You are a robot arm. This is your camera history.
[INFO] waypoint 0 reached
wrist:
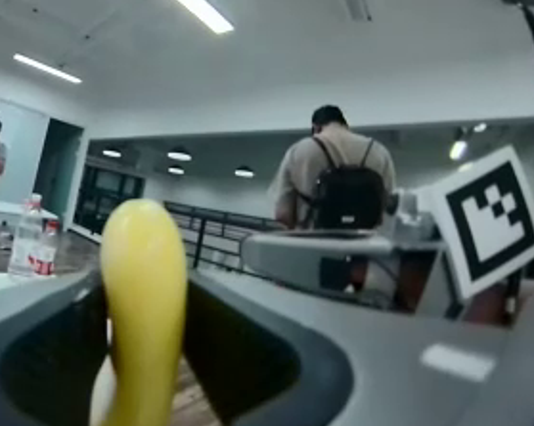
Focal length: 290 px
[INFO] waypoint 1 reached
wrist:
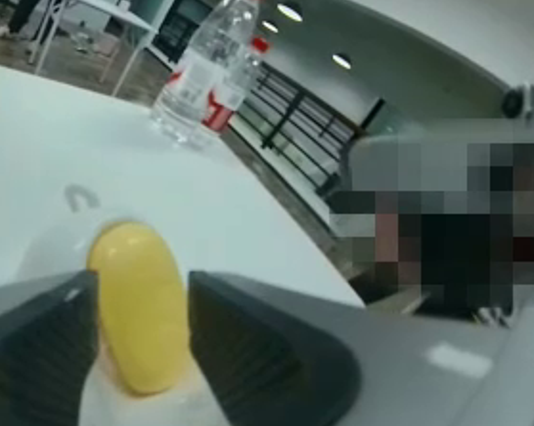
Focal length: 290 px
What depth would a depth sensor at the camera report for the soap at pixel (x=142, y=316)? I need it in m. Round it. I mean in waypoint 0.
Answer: 0.1 metres
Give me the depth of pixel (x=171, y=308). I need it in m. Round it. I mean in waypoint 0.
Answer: 0.1 metres
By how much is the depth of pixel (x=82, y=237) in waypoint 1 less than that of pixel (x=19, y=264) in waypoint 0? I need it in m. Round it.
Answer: 0.6 metres
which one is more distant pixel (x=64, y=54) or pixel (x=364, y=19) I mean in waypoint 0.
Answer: pixel (x=64, y=54)
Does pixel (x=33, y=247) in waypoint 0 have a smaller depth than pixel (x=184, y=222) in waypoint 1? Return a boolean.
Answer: false
